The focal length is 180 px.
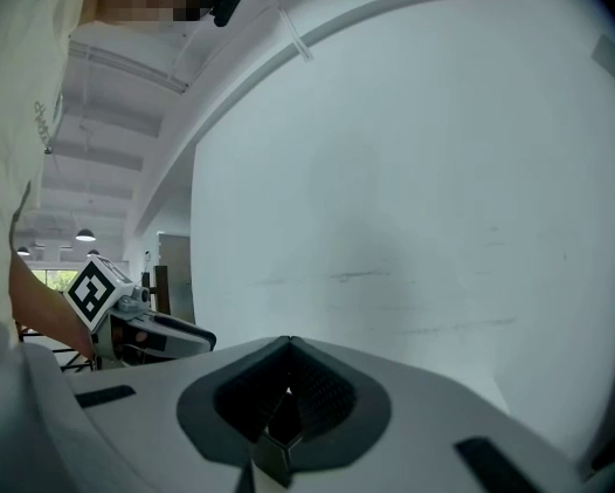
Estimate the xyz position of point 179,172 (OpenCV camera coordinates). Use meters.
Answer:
(-1.201, -0.725, 1.377)

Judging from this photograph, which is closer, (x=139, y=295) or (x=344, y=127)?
(x=139, y=295)

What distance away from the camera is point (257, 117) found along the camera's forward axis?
728mm

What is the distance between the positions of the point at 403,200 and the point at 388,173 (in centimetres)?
8.2

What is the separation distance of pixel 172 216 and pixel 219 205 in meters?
3.54

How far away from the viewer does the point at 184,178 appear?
4.869 feet

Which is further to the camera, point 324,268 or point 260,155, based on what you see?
point 260,155

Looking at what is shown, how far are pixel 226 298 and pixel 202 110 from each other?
53.95 inches

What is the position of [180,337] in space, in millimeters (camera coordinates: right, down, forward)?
(-142, 103, 156)

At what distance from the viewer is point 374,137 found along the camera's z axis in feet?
1.47

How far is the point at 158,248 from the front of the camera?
10.320 feet

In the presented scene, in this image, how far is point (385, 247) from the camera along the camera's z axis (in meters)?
0.42

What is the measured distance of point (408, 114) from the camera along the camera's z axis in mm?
400

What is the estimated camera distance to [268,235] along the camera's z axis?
62.7 cm

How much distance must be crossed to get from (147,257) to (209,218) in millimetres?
1390

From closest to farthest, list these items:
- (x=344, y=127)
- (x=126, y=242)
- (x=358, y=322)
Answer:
(x=358, y=322) → (x=344, y=127) → (x=126, y=242)

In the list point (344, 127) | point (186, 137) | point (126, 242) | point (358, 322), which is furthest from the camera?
point (126, 242)

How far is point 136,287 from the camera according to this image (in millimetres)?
178

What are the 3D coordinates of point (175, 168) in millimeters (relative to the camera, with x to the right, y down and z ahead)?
(-1177, -736, 1293)

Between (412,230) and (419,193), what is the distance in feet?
0.29

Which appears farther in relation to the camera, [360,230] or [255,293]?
[255,293]

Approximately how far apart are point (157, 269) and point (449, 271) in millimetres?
2308

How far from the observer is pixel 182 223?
138.52 inches
